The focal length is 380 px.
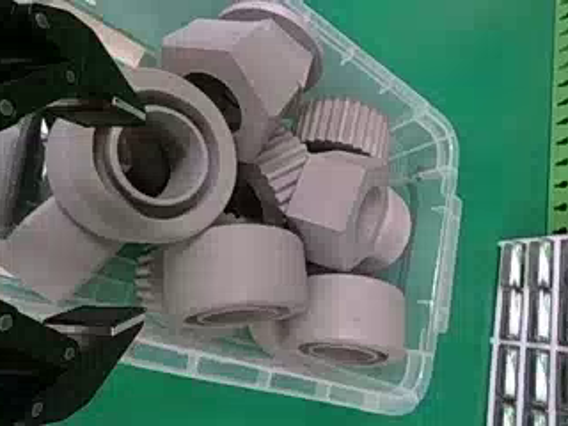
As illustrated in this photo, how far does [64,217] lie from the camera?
23.7 centimetres

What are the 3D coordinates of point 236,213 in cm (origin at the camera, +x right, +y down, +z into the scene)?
(-4.1, 0.1, 34.6)

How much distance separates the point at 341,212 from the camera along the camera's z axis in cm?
27.2

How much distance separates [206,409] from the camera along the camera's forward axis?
35.5cm

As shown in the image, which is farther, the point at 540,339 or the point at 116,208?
the point at 540,339

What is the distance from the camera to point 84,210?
213 mm

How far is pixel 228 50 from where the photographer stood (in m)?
0.233

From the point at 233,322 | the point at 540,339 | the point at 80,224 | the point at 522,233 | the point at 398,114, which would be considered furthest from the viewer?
the point at 522,233

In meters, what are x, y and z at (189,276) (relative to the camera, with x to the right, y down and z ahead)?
(-0.058, 0.039, 0.242)

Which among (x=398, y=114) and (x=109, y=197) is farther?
(x=398, y=114)

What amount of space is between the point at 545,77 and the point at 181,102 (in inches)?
35.32

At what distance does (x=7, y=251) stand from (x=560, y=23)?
1.134 meters

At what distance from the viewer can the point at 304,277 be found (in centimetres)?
26.8

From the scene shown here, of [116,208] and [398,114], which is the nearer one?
[116,208]

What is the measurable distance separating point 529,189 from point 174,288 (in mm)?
711

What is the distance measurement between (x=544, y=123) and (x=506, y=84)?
13.7 cm

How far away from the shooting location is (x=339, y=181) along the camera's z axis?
27.9 cm

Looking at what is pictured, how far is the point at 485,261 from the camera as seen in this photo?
0.597m

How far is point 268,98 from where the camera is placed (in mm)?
252

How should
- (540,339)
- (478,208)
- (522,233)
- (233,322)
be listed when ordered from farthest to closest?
(522,233) > (478,208) > (540,339) > (233,322)

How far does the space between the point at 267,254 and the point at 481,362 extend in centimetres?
48.1

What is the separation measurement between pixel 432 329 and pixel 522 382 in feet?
1.014

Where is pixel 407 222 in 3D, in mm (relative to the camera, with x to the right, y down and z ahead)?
(118, 9, 359)
